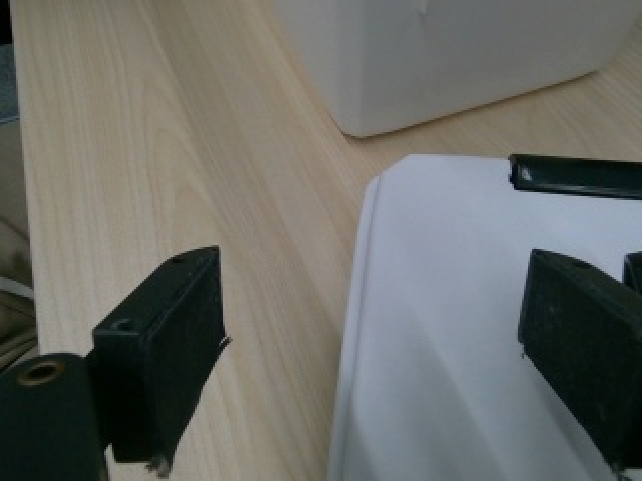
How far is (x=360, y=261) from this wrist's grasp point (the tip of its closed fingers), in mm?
50

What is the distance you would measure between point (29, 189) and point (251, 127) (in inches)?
4.39

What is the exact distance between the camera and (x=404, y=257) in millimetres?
151

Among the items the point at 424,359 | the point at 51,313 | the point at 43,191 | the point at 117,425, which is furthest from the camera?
the point at 43,191

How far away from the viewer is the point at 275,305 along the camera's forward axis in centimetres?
17.3

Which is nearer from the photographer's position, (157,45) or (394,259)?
(394,259)

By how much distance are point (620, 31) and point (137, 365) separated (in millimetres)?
259

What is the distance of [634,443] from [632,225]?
11.0 cm

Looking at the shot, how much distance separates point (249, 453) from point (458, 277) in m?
0.092

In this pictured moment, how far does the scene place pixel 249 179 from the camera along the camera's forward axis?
20.7 centimetres

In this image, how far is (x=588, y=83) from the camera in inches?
9.13

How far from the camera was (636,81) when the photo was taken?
0.232 m

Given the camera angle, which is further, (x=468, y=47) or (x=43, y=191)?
(x=43, y=191)

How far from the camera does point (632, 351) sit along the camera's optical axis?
6.7 centimetres

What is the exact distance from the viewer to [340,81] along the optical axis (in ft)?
0.609

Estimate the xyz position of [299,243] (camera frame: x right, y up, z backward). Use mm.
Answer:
(-9, -1, -187)

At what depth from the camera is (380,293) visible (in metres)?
0.145

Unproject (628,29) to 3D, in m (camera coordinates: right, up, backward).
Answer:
(0.153, 0.105, -0.212)

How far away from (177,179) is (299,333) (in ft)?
0.323

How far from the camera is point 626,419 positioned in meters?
0.068

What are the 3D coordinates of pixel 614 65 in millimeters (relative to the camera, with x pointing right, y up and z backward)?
(164, 98, -239)

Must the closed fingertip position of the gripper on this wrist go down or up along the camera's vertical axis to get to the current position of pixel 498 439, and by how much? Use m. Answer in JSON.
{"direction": "down", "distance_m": 0.043}

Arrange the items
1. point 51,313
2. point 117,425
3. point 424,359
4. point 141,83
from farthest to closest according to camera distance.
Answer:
point 141,83 → point 51,313 → point 424,359 → point 117,425

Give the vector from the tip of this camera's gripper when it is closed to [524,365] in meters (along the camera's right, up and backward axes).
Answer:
(0.045, -0.026, -0.005)

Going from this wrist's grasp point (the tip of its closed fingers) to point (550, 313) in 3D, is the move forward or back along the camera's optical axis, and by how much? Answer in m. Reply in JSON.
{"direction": "back", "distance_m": 0.023}

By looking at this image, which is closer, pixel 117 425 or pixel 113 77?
pixel 117 425
